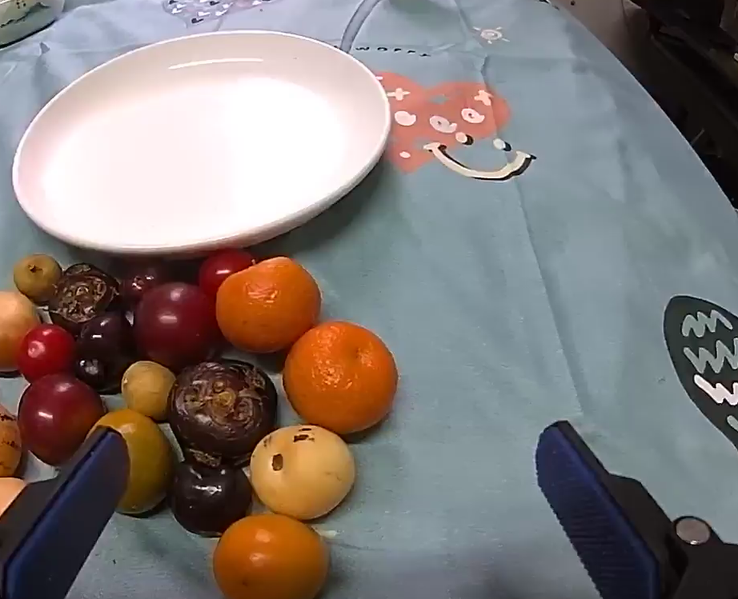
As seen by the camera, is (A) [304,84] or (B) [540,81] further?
(B) [540,81]

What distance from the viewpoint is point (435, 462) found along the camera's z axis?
7.87 inches

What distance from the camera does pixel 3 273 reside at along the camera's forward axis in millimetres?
238

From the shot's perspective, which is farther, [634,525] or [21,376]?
[21,376]

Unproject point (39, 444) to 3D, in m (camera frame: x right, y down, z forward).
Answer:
(-0.133, 0.060, 0.161)

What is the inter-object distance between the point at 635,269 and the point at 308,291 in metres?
0.204

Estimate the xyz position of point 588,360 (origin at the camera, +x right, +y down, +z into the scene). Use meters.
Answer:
(0.113, 0.031, 0.233)

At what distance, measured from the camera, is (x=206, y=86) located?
0.356 m

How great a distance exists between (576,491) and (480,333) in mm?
154

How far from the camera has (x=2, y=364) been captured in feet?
0.627

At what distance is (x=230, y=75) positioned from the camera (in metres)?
0.360

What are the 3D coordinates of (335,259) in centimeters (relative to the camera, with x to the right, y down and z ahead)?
(-1.8, -2.2, 26.5)

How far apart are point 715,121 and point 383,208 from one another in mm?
961

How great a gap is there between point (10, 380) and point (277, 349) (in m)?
0.143

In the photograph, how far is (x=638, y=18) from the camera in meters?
1.096

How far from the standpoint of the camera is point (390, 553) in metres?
0.175

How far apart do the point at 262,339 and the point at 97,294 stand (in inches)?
3.65

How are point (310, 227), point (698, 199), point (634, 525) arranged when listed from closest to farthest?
point (634, 525)
point (310, 227)
point (698, 199)

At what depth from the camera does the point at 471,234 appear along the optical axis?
0.933ft

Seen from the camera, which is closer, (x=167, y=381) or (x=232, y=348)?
(x=167, y=381)

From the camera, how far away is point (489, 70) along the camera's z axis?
1.342ft

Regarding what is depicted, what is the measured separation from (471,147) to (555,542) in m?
0.267

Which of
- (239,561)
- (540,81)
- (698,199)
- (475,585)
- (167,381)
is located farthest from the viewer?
(540,81)
